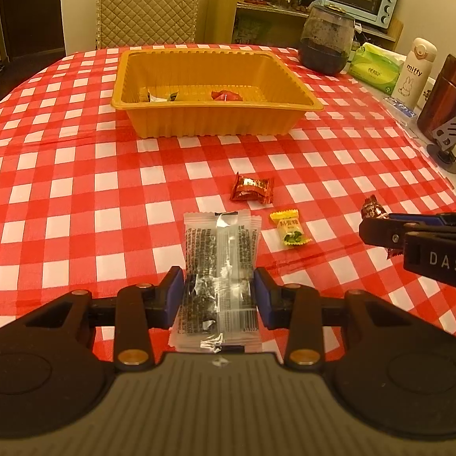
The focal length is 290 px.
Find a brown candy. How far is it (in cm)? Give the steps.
Position in the image: (247, 189)
Opposite edges: (234, 186), (272, 192)
Apparent size = √((272 − 234)² + (192 − 186)²) = 38 px
Physical size ≈ 4.4 cm
Distance = focal length × physical size / apparent size = 290 × 4.4 / 38 = 33.6 cm
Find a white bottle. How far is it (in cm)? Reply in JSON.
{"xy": [418, 65], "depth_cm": 49.2}
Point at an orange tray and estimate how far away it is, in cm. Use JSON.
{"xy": [184, 71], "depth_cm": 47.6}
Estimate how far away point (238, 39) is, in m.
1.343
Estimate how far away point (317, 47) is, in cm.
58.4
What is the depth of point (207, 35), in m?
1.295
